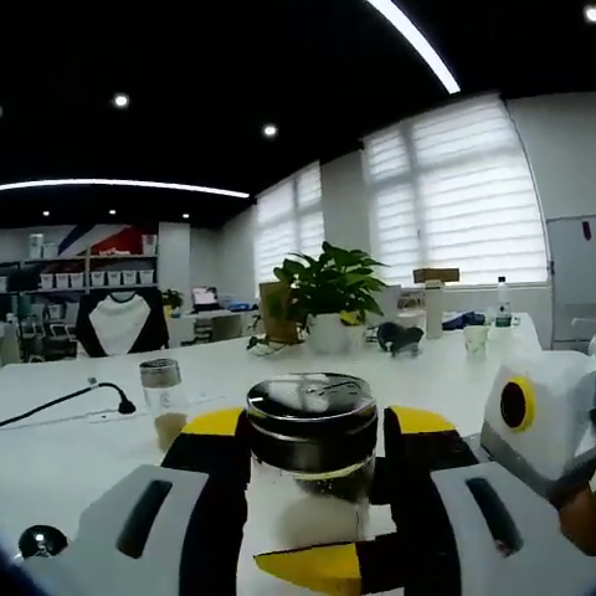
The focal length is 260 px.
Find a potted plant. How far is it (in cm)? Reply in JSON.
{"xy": [332, 286], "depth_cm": 82.9}
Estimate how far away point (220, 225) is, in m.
5.278
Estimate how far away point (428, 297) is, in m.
0.931
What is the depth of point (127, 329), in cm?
88.3
